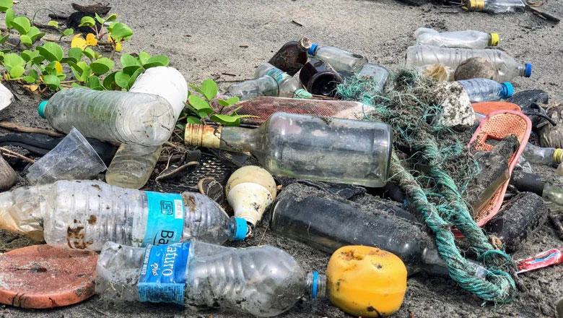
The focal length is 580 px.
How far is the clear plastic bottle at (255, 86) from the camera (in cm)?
349.4
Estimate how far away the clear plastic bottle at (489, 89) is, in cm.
359.2
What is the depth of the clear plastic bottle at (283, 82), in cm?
358.8
